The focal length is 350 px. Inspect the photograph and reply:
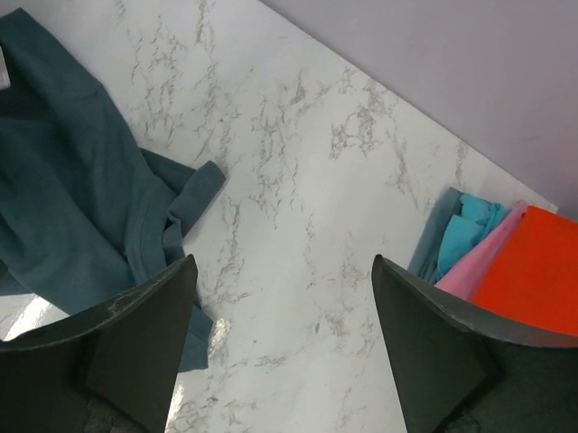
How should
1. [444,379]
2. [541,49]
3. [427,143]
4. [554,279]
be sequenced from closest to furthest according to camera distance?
[444,379] < [541,49] < [554,279] < [427,143]

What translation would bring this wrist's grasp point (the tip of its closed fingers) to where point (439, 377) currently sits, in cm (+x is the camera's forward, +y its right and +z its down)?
(-6.3, 3.9, 1.8)

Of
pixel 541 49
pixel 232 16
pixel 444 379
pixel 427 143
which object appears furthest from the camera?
pixel 427 143

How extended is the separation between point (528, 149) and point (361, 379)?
387 mm

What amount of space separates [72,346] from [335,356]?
0.430m

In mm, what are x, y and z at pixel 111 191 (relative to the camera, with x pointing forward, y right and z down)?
(383, -192, -28)

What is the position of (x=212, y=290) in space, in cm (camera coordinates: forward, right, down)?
(42.5, -9.0, 8.9)

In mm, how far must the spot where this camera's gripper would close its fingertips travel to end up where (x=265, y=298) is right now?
302

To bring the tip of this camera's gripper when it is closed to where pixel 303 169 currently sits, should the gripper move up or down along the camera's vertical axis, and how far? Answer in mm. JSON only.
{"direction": "up", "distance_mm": 84}

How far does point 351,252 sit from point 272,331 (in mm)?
146

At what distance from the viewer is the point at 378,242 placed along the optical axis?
0.482 m

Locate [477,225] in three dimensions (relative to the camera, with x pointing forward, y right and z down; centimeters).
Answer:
(46.2, 25.0, 1.0)

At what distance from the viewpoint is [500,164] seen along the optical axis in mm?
539

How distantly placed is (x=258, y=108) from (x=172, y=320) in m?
0.385

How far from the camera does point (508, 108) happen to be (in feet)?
1.435

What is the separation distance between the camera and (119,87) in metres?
0.422

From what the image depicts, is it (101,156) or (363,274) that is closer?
(101,156)

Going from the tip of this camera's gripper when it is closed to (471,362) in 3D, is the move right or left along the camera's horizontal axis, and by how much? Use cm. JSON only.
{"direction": "right", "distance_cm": 3.9}

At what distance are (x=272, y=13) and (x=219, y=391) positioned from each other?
1.619 feet

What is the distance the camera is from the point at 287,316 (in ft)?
1.455

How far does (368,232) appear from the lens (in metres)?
0.480

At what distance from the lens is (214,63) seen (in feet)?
1.486

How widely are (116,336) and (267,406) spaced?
15.80 inches

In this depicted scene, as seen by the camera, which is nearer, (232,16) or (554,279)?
(554,279)

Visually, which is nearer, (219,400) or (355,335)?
(219,400)

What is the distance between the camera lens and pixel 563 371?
4.8 centimetres

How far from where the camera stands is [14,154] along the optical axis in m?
0.356
